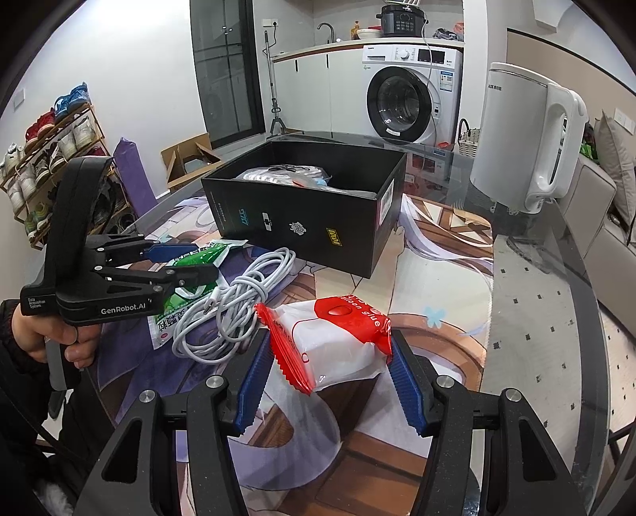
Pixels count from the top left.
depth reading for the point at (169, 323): 16.8 centimetres.
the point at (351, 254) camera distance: 18.9 centimetres.
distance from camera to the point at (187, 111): 104.8 centimetres.
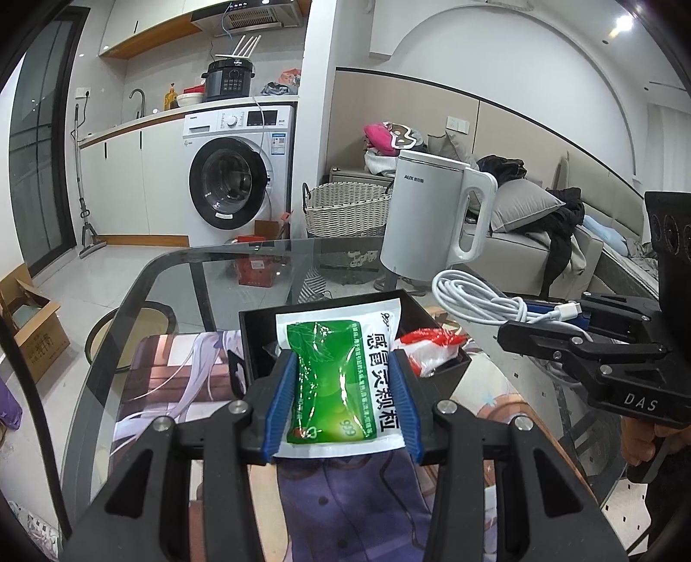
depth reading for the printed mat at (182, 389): 22.1 centimetres.
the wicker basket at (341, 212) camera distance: 104.1 centimetres.
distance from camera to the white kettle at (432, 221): 42.1 centimetres.
